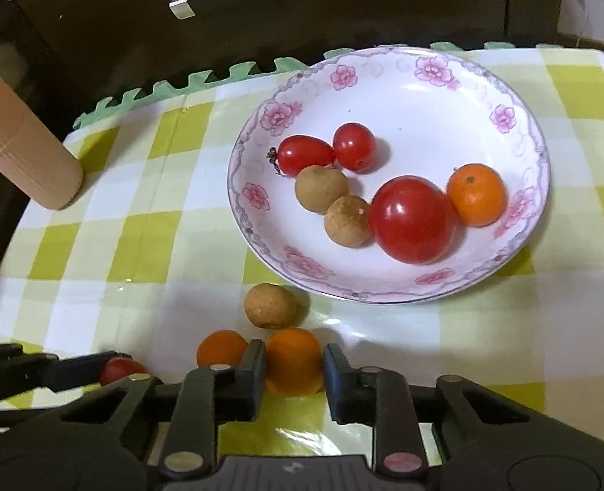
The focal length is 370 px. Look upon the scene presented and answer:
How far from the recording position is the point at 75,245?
0.919 feet

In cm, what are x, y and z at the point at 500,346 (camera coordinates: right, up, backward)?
(10.1, -5.0, -16.4)

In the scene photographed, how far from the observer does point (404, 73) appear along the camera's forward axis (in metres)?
0.236

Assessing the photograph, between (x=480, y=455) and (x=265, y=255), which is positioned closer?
(x=480, y=455)

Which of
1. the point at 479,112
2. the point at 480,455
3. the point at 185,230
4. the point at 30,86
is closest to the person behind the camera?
the point at 480,455

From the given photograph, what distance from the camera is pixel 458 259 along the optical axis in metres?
0.175

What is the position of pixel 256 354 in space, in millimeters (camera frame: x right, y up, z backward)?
(-16, -38, -125)

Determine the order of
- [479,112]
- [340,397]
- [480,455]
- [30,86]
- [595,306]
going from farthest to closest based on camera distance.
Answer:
[30,86] → [479,112] → [595,306] → [340,397] → [480,455]

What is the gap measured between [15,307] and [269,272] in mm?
252

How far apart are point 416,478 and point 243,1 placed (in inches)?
12.52

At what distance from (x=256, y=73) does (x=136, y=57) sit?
134 mm

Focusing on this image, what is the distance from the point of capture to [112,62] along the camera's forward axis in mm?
335

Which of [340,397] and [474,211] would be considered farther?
[474,211]

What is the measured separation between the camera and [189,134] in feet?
0.985

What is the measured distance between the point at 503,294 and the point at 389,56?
0.175 meters

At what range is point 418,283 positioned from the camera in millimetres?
168

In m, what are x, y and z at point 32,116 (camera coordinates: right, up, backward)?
(-0.230, 0.115, -0.245)

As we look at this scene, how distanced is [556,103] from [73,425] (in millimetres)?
312

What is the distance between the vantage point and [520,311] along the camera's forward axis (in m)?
0.168

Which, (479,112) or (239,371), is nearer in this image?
(239,371)

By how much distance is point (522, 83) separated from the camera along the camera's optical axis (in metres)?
0.227

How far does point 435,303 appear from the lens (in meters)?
0.185

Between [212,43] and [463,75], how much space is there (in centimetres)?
22.8
